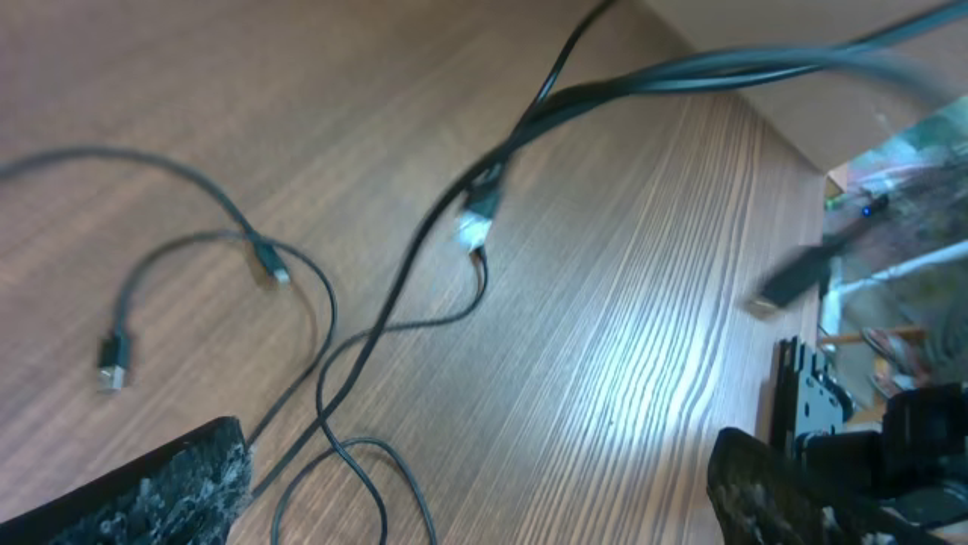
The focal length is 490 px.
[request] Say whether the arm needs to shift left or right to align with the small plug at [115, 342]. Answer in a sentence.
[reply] Relative to the end effector, the small plug at [115, 342] falls on the left.
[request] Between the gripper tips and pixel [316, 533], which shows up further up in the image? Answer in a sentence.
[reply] In the image, the gripper tips appear further up.
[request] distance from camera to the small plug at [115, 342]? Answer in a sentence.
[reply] The small plug at [115, 342] appears at a camera distance of 26.8 cm.
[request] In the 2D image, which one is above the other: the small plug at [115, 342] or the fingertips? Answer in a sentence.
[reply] In the 2D image, the small plug at [115, 342] is above the fingertips.
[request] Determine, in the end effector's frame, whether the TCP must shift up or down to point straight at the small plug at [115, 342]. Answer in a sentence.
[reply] In the gripper's frame, the vertical direction toward the small plug at [115, 342] is down.
